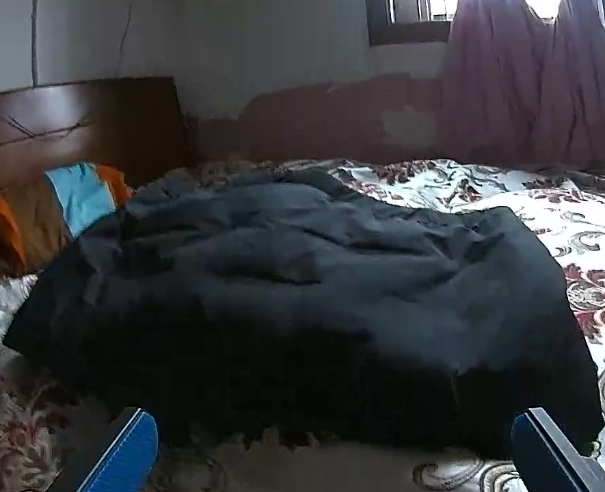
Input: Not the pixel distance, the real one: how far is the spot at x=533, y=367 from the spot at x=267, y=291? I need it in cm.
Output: 19.0 cm.
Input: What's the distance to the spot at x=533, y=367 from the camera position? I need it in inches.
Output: 9.0 in.
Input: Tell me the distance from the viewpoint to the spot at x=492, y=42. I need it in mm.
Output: 1163 mm.
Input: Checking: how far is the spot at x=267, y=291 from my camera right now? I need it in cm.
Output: 30.2 cm.
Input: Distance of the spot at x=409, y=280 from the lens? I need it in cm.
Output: 31.5 cm.
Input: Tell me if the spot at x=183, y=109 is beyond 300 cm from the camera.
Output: No.
